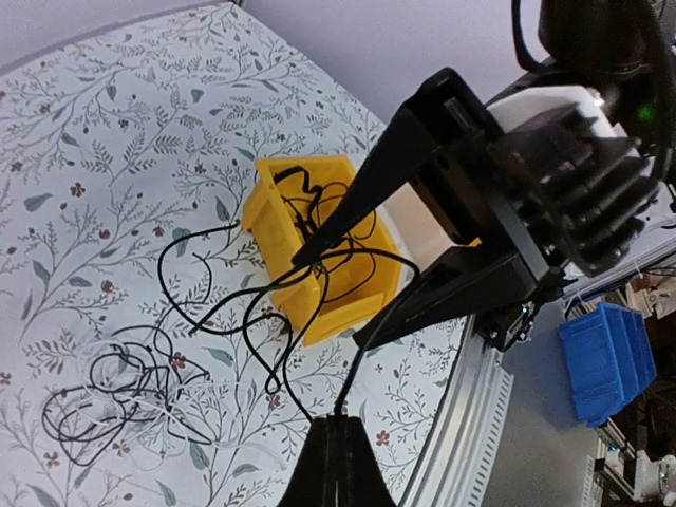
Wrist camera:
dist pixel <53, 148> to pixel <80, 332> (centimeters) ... 20.6
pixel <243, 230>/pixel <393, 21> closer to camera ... pixel <243, 230>
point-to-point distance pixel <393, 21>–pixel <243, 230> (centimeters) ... 48.3
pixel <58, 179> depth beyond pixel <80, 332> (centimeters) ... 4.0
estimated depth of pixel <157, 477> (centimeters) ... 22.9
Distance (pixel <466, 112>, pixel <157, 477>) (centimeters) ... 32.8
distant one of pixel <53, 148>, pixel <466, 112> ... pixel <53, 148>
